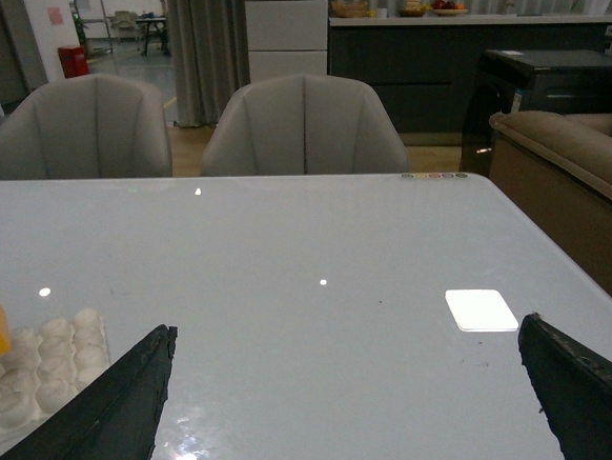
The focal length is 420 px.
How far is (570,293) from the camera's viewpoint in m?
0.551

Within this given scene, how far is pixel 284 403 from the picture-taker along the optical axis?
39.4 centimetres

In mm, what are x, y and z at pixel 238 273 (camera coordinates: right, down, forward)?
(-96, 61, 587)

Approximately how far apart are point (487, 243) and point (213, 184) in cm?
53.0

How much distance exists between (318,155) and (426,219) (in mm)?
327

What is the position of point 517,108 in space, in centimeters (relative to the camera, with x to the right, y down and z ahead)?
(88.8, -50.7, 177.6)

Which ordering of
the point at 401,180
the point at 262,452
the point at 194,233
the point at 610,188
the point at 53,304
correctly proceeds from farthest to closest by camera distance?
the point at 610,188 > the point at 401,180 > the point at 194,233 > the point at 53,304 > the point at 262,452

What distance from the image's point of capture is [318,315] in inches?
19.99

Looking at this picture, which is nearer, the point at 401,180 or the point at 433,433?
the point at 433,433

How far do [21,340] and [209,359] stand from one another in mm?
192

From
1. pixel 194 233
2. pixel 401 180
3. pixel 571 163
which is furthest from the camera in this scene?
pixel 571 163

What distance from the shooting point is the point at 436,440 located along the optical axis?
0.363 m

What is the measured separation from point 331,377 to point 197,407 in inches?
5.30

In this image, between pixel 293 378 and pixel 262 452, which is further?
pixel 293 378

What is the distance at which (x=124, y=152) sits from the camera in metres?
0.953

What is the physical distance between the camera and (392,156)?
93.3cm

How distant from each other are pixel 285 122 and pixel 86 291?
57.0cm

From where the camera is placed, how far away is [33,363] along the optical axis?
1.291ft

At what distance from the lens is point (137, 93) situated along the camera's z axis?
0.955 m

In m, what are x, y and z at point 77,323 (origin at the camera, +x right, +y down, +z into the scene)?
(-0.247, 0.101, 0.440)

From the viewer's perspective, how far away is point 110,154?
0.958 meters

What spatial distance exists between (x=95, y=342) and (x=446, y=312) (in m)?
0.399

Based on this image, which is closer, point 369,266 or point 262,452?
point 262,452
